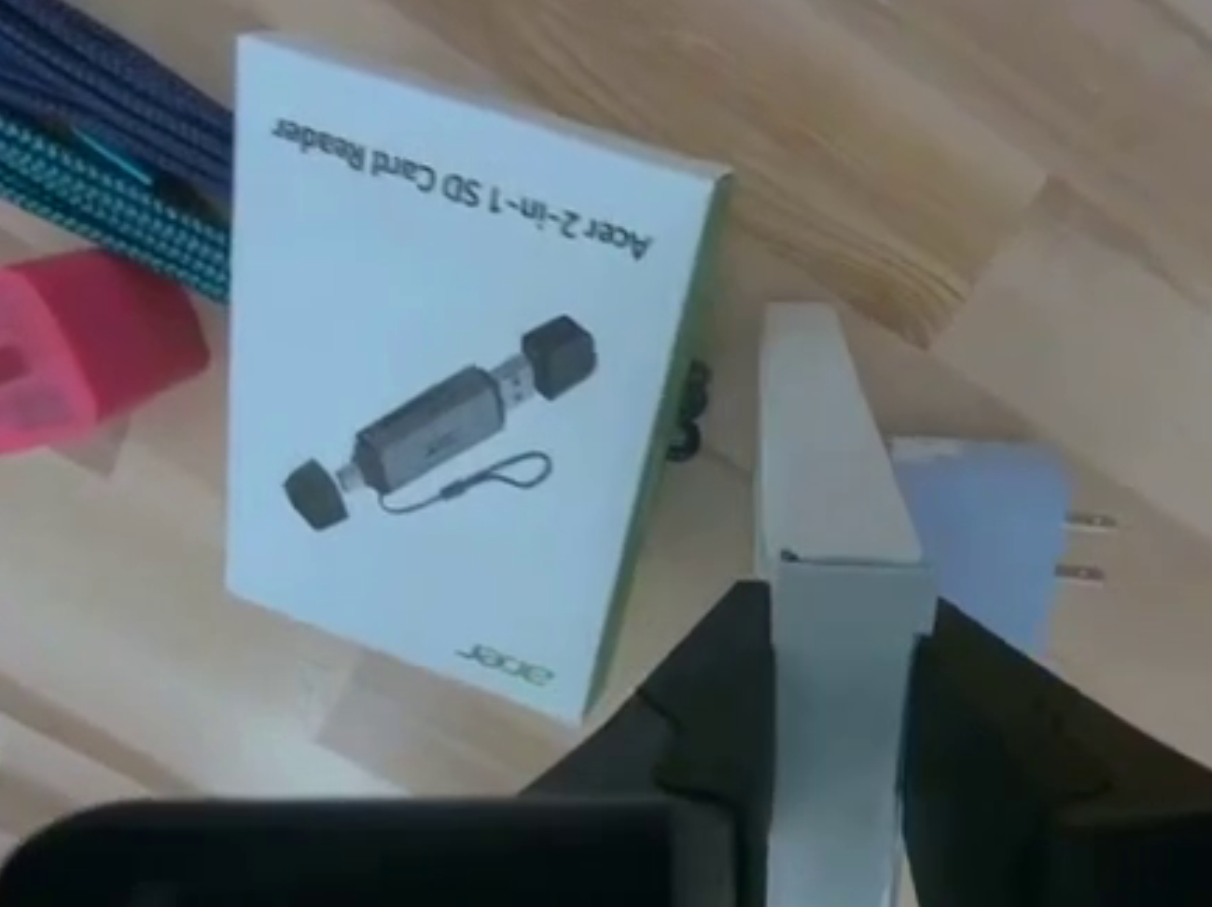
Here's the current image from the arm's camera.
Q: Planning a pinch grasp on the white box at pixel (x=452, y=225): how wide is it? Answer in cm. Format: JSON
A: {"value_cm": 8.4}
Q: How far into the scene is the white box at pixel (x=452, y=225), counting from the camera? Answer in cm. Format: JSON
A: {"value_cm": 15.1}
